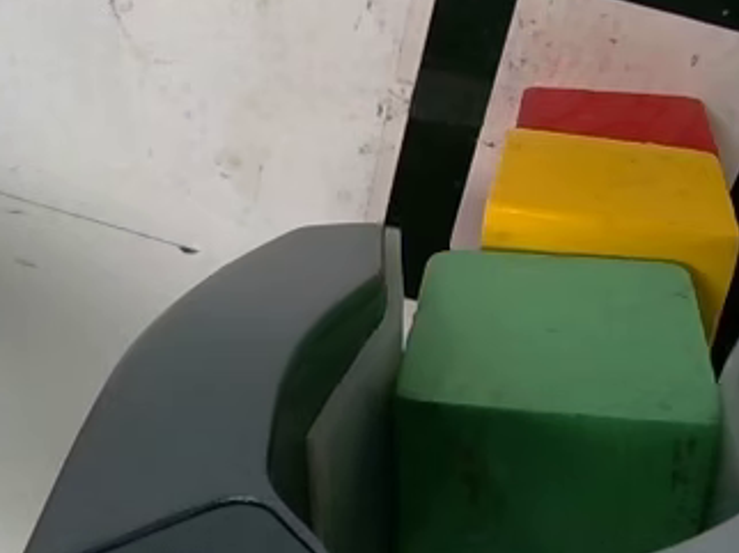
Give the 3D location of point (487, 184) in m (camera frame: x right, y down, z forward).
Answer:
(0.030, -0.023, 0.227)

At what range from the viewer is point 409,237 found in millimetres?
239

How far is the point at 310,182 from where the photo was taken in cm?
23.7

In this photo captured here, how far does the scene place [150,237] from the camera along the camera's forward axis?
0.838ft

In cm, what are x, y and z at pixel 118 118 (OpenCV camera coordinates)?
(-6.6, -4.1, 24.0)

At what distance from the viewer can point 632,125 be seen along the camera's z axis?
0.19 metres

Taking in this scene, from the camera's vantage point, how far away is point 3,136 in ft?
0.82

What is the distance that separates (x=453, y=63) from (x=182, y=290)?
103mm

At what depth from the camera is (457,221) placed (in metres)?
0.23

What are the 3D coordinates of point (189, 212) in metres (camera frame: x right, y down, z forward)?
(-0.050, -0.017, 0.249)

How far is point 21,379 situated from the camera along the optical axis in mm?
292

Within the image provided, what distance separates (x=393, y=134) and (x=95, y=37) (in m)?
0.08

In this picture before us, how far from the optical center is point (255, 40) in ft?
0.73

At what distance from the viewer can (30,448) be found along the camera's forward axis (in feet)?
1.00
